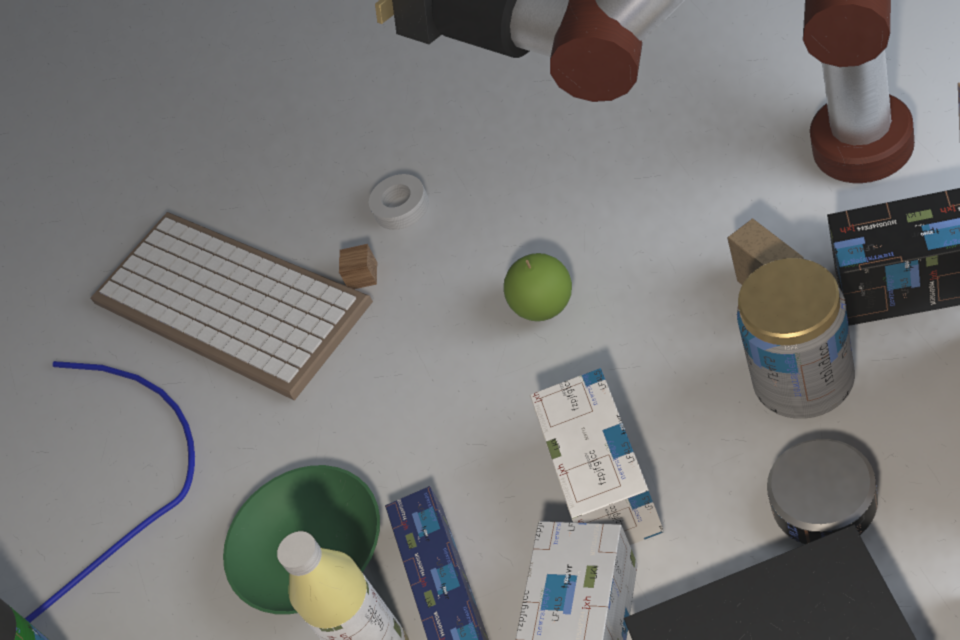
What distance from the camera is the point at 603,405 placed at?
1.214 metres

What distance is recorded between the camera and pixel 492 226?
1.471 m

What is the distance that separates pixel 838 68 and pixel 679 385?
0.314 m

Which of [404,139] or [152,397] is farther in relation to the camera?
[404,139]

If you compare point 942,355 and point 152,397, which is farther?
point 152,397

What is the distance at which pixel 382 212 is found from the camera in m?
1.500

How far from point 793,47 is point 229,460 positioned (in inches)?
27.97

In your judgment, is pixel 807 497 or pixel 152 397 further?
pixel 152 397

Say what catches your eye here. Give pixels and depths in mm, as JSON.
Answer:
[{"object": "block", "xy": [358, 266], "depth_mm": 1448}, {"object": "box", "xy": [595, 456], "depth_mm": 1186}]

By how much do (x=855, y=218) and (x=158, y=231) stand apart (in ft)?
2.464

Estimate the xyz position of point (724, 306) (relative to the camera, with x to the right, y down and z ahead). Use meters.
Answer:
(0.224, -0.012, 1.330)

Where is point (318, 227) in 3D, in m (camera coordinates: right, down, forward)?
(-0.171, -0.098, 1.541)

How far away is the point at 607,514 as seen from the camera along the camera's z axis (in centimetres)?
116.6

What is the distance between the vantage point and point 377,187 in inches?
60.01

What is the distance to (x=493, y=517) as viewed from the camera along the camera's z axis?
1.263 m

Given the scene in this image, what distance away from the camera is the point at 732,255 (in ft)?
4.299

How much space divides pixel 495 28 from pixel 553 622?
48.6 cm

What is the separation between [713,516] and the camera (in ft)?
3.950
